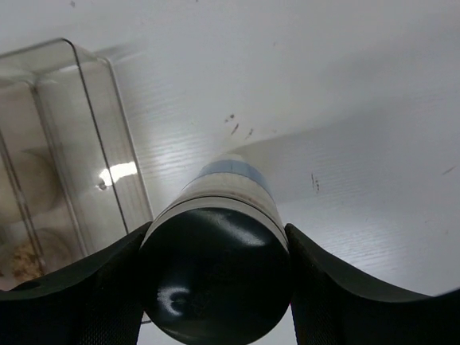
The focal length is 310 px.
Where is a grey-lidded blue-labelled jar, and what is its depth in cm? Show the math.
Pixel: (216, 288)
Edge pixels: (165, 209), (282, 316)
Size in pixels = √((282 − 165)² + (316 − 209)²) = 159 px
Actual size ≈ 5.7 cm
Depth = focal length × actual size ÷ size in pixels = 310 × 5.7 ÷ 159 = 11.1 cm
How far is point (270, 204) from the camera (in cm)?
14.5
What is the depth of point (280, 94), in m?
0.28
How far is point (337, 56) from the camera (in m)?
0.27
